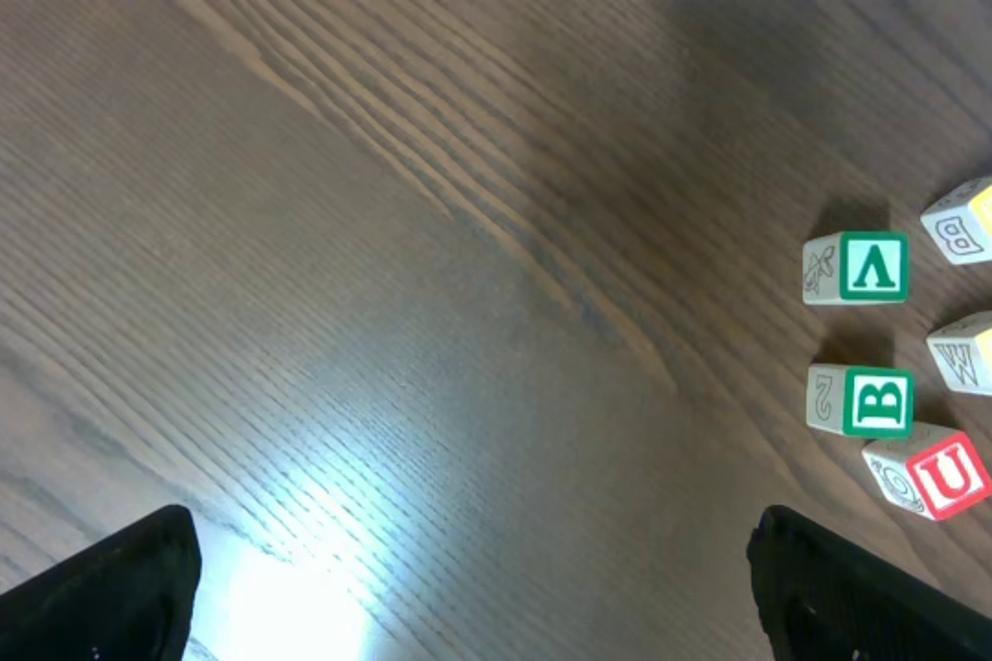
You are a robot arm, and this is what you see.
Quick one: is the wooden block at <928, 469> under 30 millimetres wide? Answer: no
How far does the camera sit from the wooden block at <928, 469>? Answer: 0.257 metres
